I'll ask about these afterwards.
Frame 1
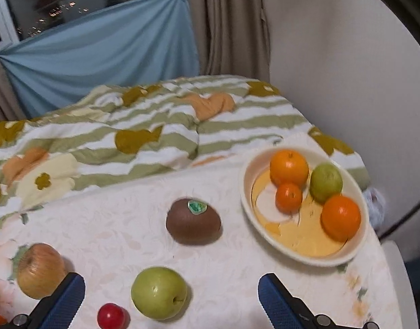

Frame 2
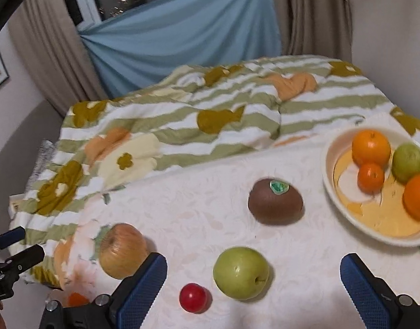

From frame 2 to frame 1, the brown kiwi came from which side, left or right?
Right
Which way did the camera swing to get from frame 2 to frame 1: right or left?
Right
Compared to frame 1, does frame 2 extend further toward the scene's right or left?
Left
